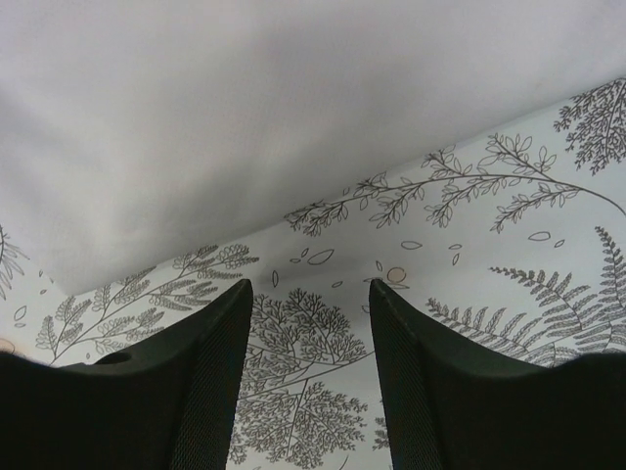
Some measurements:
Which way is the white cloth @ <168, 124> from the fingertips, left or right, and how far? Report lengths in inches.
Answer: left 1.6
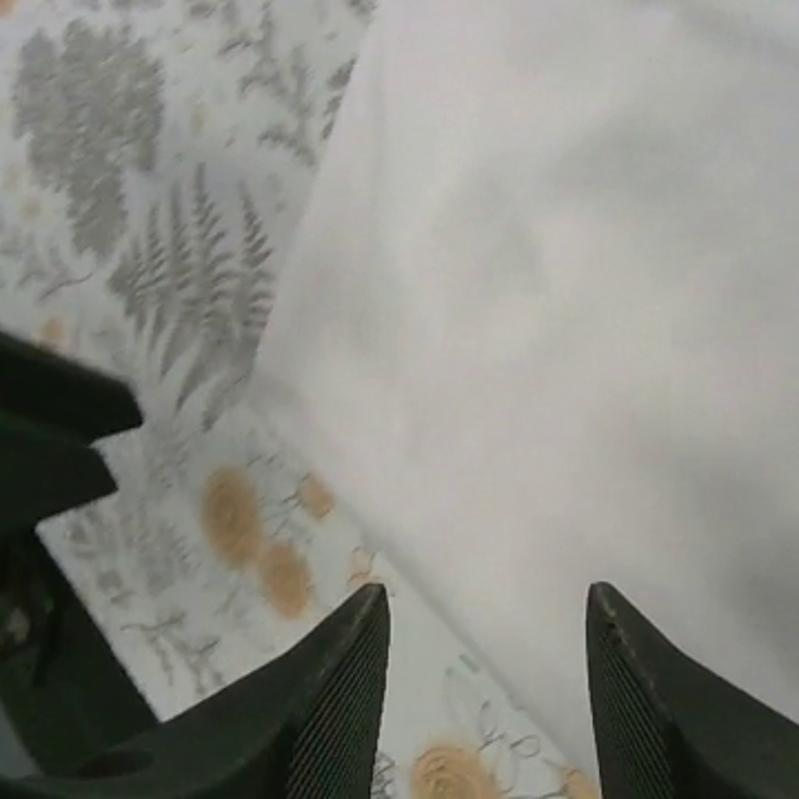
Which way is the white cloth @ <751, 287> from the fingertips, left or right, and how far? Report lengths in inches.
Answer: right 2.4
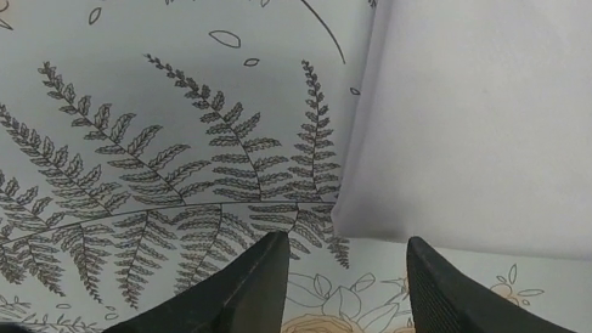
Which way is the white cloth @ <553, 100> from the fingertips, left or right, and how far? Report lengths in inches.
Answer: right 2.6
